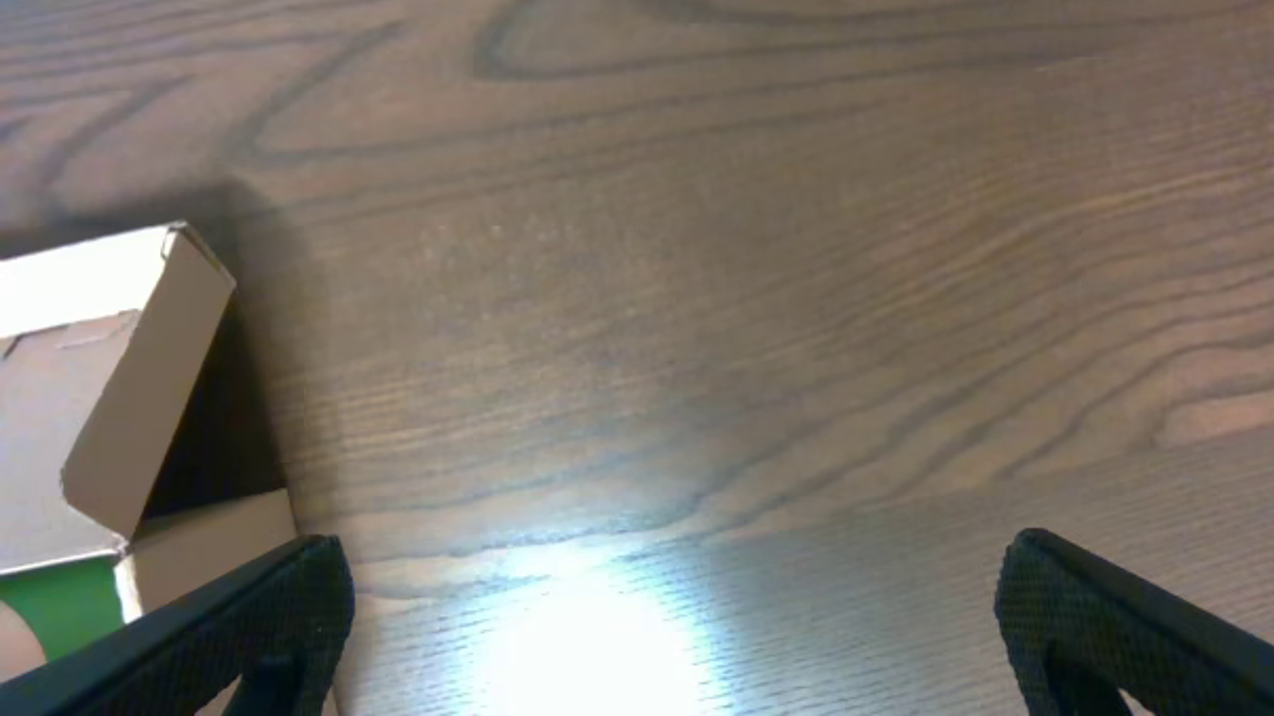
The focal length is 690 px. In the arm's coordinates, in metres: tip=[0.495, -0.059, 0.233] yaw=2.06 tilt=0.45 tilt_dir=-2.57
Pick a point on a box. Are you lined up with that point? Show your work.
Box: pixel (115, 300)
Going straight down, the gripper lands at: (692, 412)
Offset right in the picture ~ -0.267 m
Offset up in the picture ~ 0.052 m
Picture right, in the arm's axes = (cos(yaw), sin(yaw)) = (cos(2.06), sin(2.06)) = (-0.470, 0.883)
Picture up, in the arm's axes = (-sin(yaw), cos(yaw)) = (-0.883, -0.470)
Move = offset right * picture right + offset up * picture up = -0.267 * (-0.470, 0.883) + 0.052 * (-0.883, -0.470) = (0.080, -0.260) m
Goal = tip + move = (0.495, -0.059) + (0.080, -0.260) = (0.575, -0.319) m
Length of the move = sqrt(0.080**2 + (-0.260)**2) = 0.272 m
Lined up (within 0.02 m)? 0.272 >= 0.02, so no
